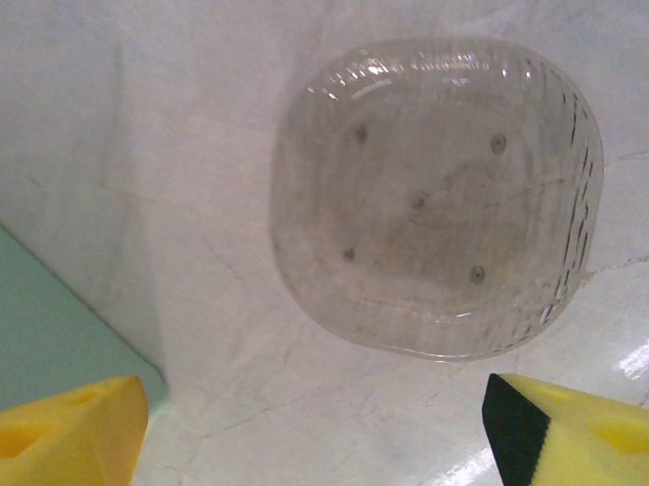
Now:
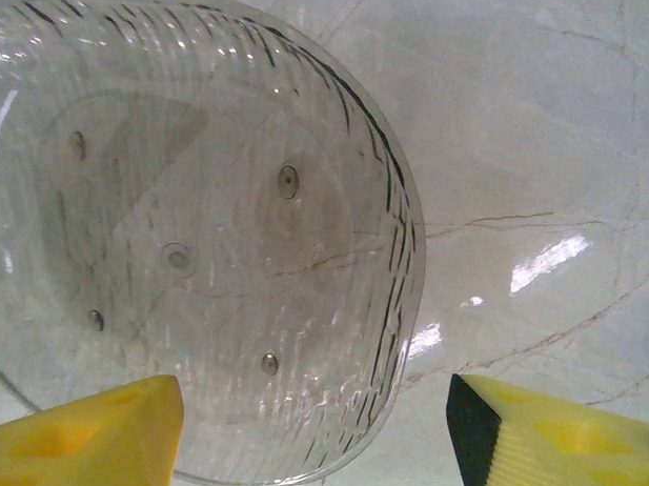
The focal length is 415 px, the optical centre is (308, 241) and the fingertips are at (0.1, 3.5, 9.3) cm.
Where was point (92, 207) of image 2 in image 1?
[360, 174]
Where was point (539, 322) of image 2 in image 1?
out of view
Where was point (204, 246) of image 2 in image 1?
[434, 192]
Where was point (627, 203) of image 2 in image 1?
out of view
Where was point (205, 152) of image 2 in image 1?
[442, 131]
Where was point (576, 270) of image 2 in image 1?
out of view
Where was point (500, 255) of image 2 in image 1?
[645, 177]
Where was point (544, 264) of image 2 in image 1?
out of view
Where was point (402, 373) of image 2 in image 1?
[580, 273]
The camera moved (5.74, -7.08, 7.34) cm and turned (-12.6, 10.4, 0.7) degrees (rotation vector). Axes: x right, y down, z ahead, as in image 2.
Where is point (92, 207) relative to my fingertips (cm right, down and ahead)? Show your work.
Match in image 1: (360, 174)
Lens distortion: small
Without the rotation = (360, 174) rotated by (12.6, -10.4, -0.7) degrees = (283, 76)
Parallax in x = 283 - 92 = 191 px
Pixels from centre = 283 - 308 = -25 px
Depth = (focal length * move right - pixels from centre * move ahead) / parallax = (415 * 5.74 - (-25) * 7.34) / 191 = (2382.1 - (-183.5)) / 191 = 2565.6 / 191 = 13.4 cm
Right of the camera = (x - centre x) * depth / focal length = (92 - 308) * 13.4 / 415 = -7.0 cm
Down from the camera = (y - centre y) * depth / focal length = (207 - 241) * 13.4 / 415 = -1.1 cm
From the fingertips = (right, down, depth) - fingertips = (-7.0, -1.1, 13.4) - (0.1, 3.5, 9.3) = (-7.1, -4.6, 4.1) cm
Between the fingers? no
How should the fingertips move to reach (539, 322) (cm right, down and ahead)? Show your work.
Match in image 1: out of view, so can't triangulate
Depth ≈ 11.3 cm
Right of the camera = (x - centre x) * depth / focal length = (539 - 308) * 11.3 / 415 = 6.3 cm
Down from the camera = (y - centre y) * depth / focal length = (322 - 241) * 11.3 / 415 = 2.2 cm
From the fingertips = (right, down, depth) - fingertips = (6.3, 2.2, 11.3) - (0.1, 3.5, 9.3) = (6.2, -1.3, 2.0) cm
Between the fingers? no
